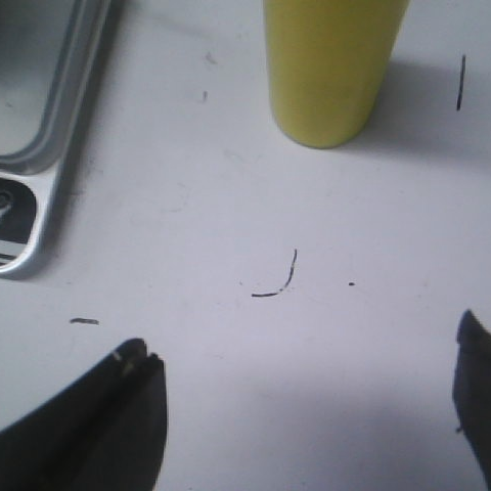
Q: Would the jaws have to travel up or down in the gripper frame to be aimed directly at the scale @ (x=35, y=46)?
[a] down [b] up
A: [b]
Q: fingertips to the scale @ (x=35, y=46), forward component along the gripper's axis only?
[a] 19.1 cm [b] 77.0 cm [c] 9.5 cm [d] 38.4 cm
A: [a]
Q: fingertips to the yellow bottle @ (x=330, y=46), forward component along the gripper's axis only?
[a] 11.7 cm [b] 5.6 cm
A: [a]
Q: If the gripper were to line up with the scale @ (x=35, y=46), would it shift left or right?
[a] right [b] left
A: [b]
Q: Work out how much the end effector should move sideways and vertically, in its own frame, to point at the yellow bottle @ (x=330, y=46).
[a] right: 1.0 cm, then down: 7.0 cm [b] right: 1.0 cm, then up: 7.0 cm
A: [b]
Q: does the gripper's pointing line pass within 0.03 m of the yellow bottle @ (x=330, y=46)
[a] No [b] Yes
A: [a]
